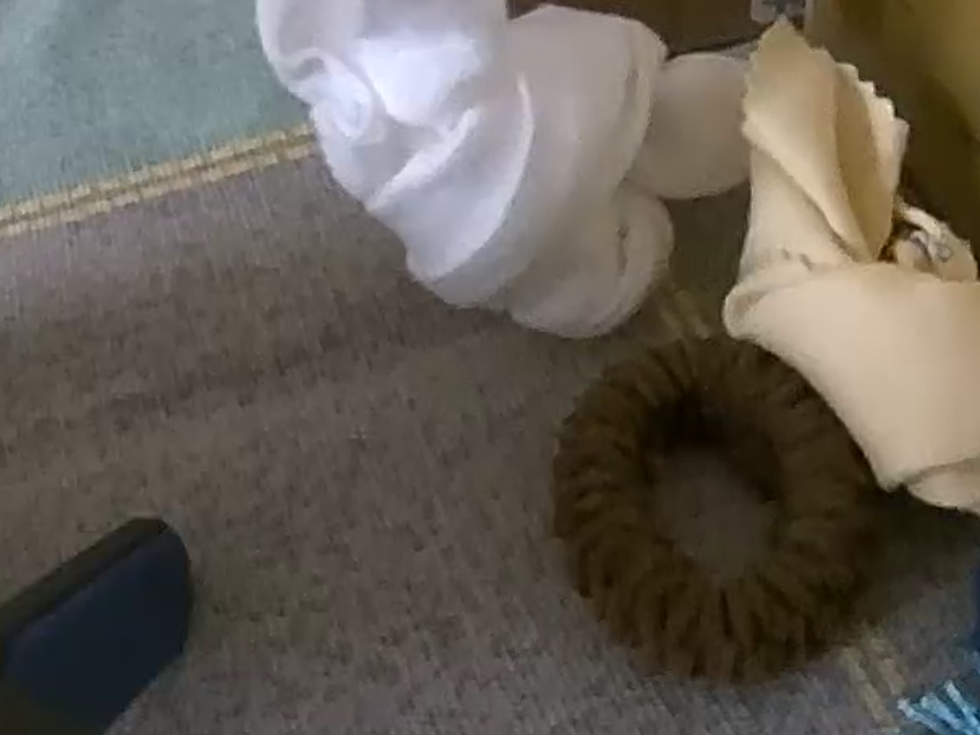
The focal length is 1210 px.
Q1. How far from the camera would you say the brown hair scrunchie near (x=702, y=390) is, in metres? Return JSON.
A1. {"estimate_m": 0.156}

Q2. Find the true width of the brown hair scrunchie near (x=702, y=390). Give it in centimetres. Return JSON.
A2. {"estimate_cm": 3.8}

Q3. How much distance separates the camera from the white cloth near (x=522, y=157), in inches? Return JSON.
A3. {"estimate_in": 5.7}

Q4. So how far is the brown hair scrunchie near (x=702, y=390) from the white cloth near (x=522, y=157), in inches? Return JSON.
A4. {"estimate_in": 1.5}

